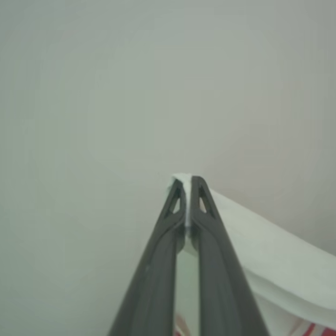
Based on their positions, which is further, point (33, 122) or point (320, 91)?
point (320, 91)

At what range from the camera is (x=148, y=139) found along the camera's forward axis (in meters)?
0.370

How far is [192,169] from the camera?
0.398 m

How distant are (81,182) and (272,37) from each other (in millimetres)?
388

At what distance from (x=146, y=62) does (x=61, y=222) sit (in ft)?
0.966

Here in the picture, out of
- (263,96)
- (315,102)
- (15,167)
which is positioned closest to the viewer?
(15,167)

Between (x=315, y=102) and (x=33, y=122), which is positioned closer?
(x=33, y=122)

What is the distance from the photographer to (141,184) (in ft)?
1.261

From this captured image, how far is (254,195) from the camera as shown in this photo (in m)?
0.438

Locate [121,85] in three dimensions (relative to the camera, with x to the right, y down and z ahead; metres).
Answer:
(-0.073, -0.131, 0.371)

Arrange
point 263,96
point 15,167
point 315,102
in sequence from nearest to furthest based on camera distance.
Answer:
point 15,167
point 263,96
point 315,102

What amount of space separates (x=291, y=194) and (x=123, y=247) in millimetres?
355

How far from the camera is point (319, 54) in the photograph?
39.0 centimetres

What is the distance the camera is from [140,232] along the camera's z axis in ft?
1.323

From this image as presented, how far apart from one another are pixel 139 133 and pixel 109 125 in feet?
0.157

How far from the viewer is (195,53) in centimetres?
37.0

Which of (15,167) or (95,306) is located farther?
(95,306)

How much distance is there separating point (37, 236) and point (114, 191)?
14.0 centimetres

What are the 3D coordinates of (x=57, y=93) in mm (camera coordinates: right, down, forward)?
(-167, -113, 357)

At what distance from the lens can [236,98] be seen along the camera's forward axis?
38.4cm

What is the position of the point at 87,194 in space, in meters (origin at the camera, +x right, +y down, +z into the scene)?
(-0.128, 0.043, 0.369)

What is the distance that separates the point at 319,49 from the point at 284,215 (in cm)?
32.7

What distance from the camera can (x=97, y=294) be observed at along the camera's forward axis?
41.0cm
